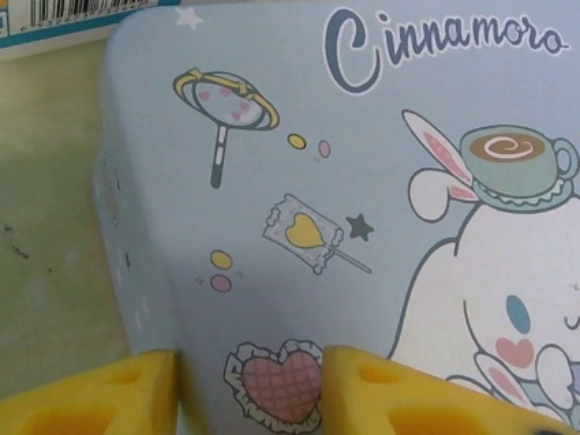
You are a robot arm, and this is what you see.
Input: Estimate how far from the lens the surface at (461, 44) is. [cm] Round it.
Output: About 14 centimeters.
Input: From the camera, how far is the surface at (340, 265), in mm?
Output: About 102 millimeters.
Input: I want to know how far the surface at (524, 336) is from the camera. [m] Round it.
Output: That's 0.11 meters.
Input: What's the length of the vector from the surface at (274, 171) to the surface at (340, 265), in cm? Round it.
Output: Somewhere around 2 centimeters.
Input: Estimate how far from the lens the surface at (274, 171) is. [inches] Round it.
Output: I'd say 4 inches.
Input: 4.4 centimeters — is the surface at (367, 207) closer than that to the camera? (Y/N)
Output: N
